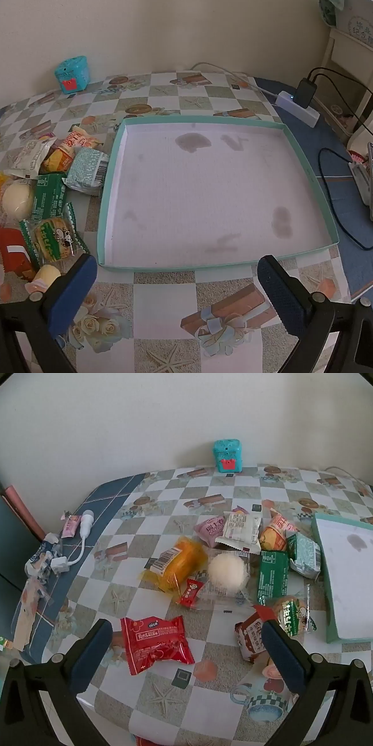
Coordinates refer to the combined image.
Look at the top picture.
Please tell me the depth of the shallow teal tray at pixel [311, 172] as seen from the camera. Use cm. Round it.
26 cm
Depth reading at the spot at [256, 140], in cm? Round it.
32 cm
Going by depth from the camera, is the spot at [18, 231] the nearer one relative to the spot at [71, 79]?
Yes
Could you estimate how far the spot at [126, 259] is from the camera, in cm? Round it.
20 cm
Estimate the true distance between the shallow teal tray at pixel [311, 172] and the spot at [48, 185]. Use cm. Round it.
38 cm
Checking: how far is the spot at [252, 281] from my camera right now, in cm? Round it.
19 cm
